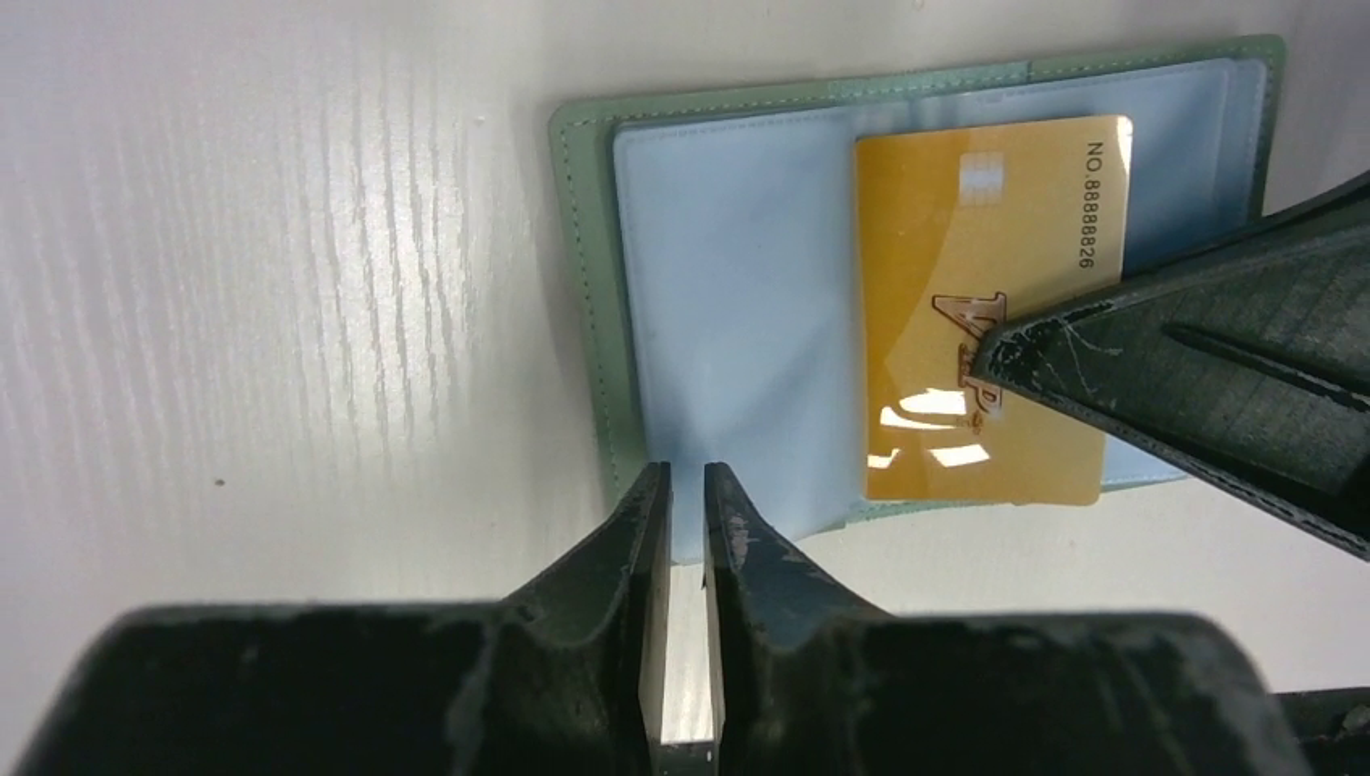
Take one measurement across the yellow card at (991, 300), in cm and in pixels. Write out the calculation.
Real size ≈ 8.3 cm
Endpoints: (991, 126), (991, 501)
Apparent size = 501 - 126 = 375 px
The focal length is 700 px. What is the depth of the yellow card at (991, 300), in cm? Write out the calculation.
Depth = focal length × real size / apparent size = 700 × 8.3 / 375 = 15.5 cm
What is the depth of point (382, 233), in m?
0.135
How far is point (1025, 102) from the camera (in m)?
0.143
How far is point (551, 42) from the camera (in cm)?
13.2
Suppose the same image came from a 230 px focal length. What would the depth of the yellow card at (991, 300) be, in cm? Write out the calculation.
Depth = focal length × real size / apparent size = 230 × 8.3 / 375 = 5.1 cm
